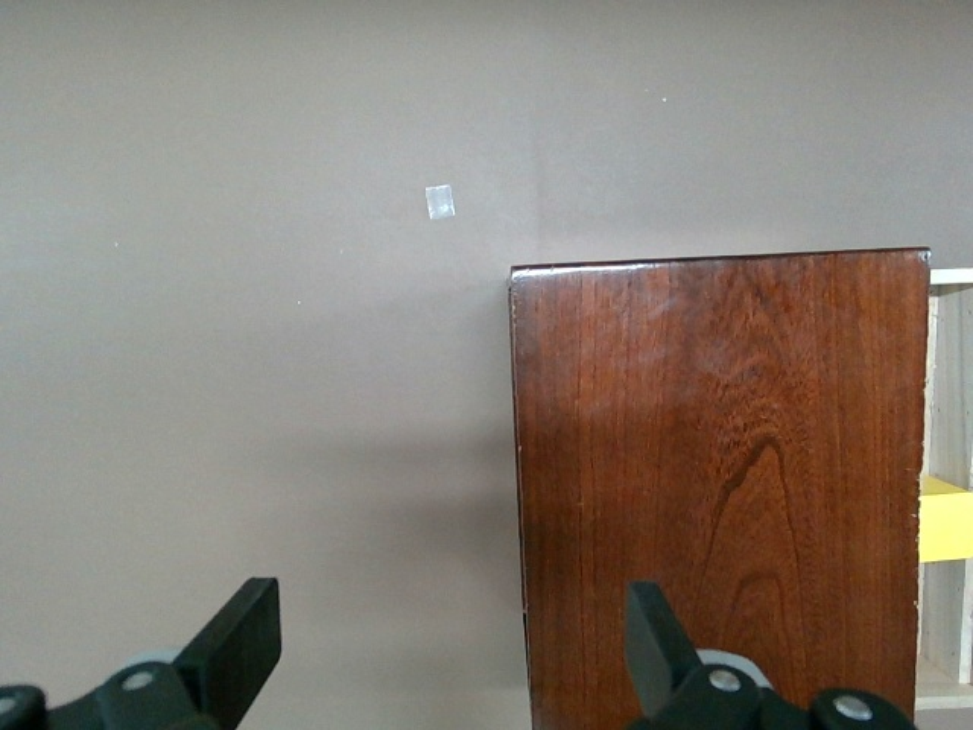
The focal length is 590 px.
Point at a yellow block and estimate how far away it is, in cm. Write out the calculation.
Pixel: (944, 502)
Edge pixels: (945, 482), (945, 558)
Apparent span = 558 − 482 = 76 px
Physical span ≈ 5.4 cm
Distance = focal length × physical span ÷ apparent span = 590 × 5.4 ÷ 76 = 41.9 cm
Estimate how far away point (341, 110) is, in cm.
54.8
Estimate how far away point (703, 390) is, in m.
0.36
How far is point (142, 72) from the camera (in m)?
0.55
